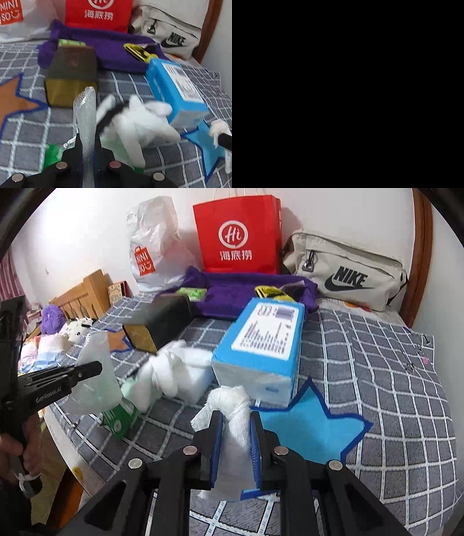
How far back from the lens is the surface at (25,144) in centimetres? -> 15.3 centimetres
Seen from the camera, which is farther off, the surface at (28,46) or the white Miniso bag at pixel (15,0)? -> The surface at (28,46)
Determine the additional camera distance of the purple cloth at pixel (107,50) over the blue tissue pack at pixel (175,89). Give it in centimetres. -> 16.5 centimetres
